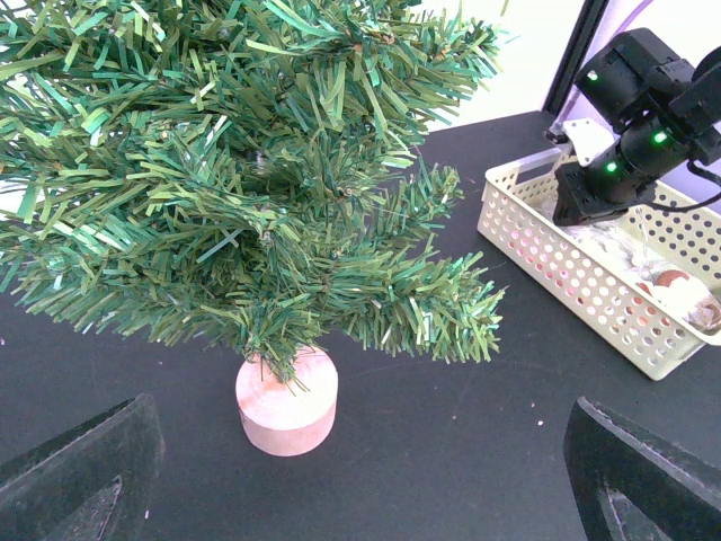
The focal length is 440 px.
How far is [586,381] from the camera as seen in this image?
0.436 metres

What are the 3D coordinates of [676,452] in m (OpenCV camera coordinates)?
(0.049, 0.028, 0.069)

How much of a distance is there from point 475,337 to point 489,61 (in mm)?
129

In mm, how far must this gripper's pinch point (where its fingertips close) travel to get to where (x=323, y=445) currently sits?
296

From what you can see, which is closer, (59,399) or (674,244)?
(59,399)

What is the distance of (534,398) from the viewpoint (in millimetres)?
417

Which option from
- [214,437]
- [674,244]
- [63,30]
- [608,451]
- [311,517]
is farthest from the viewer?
[674,244]

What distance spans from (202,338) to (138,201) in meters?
0.286

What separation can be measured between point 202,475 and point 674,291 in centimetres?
52.7

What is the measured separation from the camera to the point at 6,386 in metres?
0.380

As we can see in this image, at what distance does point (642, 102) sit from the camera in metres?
0.398

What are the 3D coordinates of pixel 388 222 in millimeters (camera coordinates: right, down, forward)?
(15, -30, 260)

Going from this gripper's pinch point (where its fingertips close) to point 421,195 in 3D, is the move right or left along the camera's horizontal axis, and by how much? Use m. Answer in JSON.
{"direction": "right", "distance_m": 0.033}

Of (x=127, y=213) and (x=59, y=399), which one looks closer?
(x=127, y=213)

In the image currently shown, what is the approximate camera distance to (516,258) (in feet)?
1.767

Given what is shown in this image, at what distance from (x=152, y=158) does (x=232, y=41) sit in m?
0.049

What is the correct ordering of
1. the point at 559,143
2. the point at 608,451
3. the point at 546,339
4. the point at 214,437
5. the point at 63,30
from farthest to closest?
the point at 559,143
the point at 546,339
the point at 214,437
the point at 63,30
the point at 608,451

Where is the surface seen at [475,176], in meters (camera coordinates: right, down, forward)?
(0.176, -0.150, 0.683)

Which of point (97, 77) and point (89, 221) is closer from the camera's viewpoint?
point (97, 77)

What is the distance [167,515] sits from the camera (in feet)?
1.055

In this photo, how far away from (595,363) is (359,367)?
0.244 metres

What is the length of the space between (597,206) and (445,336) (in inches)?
13.49

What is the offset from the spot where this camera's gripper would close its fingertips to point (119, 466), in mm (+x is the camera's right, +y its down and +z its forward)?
(-45, 2, -16)

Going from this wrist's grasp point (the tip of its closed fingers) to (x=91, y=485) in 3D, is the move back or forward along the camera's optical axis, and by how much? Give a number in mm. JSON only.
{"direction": "back", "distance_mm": 23}

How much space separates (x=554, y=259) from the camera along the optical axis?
1.599ft

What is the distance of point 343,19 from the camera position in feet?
0.374

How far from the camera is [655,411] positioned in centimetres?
41.8
